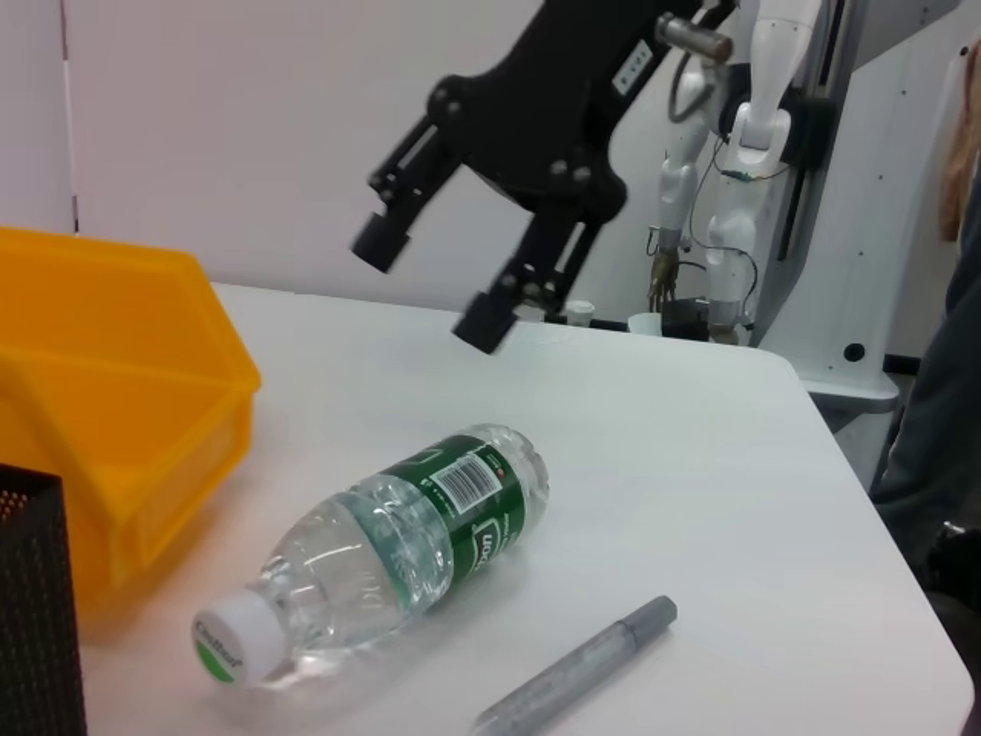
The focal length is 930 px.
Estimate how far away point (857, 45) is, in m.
1.836
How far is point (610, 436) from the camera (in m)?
0.586
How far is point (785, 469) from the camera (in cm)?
56.5
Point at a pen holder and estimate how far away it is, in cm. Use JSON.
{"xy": [42, 704], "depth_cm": 27.9}
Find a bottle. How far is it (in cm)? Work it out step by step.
Pixel: (362, 566)
Edge pixels: (334, 496), (407, 621)
Span in pixels = √((407 − 334)² + (621 − 496)²) = 145 px
Physical span ≈ 5.6 cm
Depth = focal length × physical span / span in pixels = 930 × 5.6 / 145 = 35.9 cm
